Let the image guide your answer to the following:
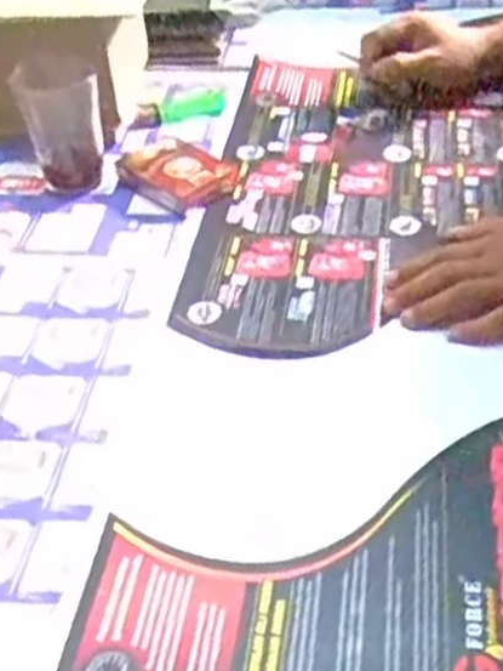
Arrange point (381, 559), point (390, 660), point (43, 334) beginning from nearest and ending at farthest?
point (390, 660), point (381, 559), point (43, 334)

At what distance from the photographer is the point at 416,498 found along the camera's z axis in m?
0.522

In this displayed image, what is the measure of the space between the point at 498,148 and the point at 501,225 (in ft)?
0.547

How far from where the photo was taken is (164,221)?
77.1 cm

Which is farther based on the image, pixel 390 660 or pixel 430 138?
pixel 430 138

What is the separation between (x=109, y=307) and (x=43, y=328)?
1.91 inches

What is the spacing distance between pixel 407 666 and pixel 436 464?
12.9 cm

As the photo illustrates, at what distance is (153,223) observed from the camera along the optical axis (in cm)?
77.2

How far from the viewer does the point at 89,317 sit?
2.235 feet

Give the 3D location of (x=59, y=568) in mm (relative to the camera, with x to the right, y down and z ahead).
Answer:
(-101, 123, 512)

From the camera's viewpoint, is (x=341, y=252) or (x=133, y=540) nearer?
(x=133, y=540)

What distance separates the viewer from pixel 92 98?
777mm

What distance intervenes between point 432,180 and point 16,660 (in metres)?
0.488

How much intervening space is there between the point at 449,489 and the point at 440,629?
0.089 metres

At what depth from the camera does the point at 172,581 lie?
1.653 ft

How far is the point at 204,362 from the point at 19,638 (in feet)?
0.729

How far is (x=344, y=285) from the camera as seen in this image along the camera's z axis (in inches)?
26.54

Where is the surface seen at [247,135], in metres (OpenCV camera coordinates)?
(-0.003, -0.180, 0.847)

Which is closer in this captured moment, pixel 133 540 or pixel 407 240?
pixel 133 540

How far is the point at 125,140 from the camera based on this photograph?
0.897 meters

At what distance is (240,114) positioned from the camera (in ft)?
2.847

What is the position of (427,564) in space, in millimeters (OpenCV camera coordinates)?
(93, 121, 491)

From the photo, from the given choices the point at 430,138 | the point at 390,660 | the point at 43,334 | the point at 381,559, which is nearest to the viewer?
the point at 390,660
